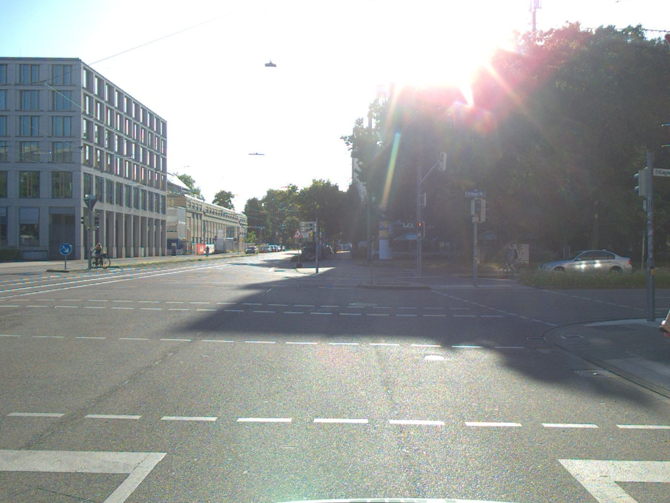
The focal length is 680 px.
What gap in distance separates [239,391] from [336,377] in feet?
4.20

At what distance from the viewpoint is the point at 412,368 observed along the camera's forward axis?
910cm

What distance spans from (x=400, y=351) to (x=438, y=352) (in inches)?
22.7

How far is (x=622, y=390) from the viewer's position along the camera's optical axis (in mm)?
7737

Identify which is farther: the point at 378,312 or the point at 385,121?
the point at 385,121

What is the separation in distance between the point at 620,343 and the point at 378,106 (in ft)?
137

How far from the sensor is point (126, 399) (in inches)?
276

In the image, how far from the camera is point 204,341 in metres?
11.2

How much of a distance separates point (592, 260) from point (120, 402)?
29354 mm

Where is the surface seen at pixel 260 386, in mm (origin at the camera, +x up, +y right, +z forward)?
(-1454, -846, 7717)

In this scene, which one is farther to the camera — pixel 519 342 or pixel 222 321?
pixel 222 321

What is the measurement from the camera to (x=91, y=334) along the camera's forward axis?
11.9 metres

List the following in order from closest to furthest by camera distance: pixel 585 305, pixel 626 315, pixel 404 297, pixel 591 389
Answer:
pixel 591 389 < pixel 626 315 < pixel 585 305 < pixel 404 297

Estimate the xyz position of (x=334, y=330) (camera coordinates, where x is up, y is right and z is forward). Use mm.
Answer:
(-1456, -5, 13070)

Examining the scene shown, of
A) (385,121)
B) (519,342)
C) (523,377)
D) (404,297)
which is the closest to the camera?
(523,377)

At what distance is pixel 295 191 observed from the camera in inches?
3119

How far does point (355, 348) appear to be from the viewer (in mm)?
10766

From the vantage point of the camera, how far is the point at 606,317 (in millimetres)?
15830

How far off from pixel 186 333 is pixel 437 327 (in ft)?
16.4

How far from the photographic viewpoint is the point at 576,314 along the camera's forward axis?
1649 centimetres

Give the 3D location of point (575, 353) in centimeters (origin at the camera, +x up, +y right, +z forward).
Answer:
(-155, 385, 1065)

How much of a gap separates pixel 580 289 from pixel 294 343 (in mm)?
15155

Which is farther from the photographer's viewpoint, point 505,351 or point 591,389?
point 505,351
